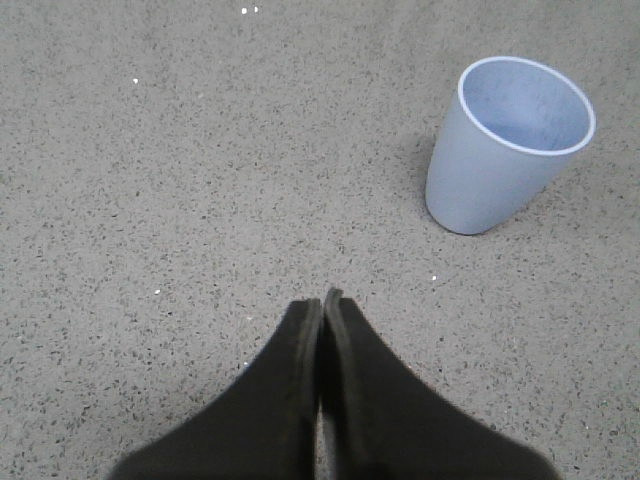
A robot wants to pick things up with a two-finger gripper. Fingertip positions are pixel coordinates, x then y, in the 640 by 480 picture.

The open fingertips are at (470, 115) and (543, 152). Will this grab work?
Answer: No

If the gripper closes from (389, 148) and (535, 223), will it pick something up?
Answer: No

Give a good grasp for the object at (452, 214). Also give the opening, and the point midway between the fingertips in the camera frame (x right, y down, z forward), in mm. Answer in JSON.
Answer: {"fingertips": [[438, 103], [573, 174]], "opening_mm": 90, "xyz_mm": [112, -49, 301]}

